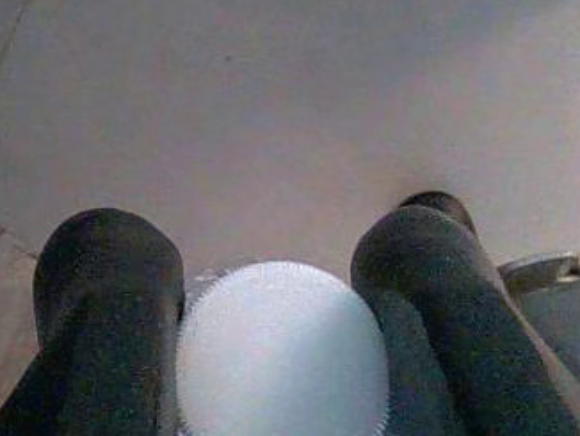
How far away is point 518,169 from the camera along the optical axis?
648 mm

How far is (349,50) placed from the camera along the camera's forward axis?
25.61 inches

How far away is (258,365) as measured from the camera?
84 mm

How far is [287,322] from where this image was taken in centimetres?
8.9

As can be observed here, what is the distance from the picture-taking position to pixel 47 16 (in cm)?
67.4

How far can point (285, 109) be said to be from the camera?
65.9cm

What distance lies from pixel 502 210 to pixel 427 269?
0.589m

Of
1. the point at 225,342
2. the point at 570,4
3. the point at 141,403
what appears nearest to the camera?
the point at 141,403

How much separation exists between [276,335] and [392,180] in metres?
0.577

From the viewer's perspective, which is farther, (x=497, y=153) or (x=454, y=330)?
(x=497, y=153)

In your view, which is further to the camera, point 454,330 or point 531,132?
point 531,132

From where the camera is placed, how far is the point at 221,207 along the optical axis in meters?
0.671

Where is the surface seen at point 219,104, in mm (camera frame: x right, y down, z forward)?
(-66, -106, 665)

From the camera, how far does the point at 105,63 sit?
0.672 metres

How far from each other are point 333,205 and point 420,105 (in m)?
0.116

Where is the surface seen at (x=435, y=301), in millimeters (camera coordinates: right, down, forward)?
(16, 9, 81)

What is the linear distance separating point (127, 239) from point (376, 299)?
0.032m
